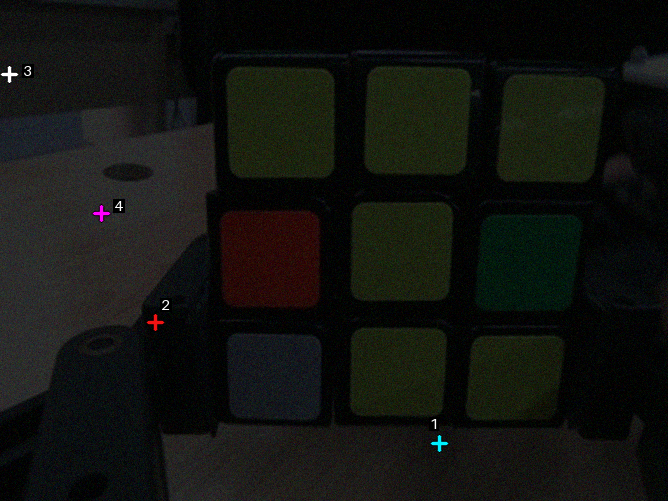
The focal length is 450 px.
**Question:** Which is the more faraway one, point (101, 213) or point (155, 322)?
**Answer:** point (101, 213)

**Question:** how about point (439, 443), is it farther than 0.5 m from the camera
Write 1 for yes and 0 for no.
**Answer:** 0

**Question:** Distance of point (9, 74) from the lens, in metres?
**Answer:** around 1.320 m

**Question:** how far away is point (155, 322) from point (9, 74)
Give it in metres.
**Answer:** around 1.646 m

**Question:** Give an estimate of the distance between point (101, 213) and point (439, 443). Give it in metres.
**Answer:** around 0.322 m

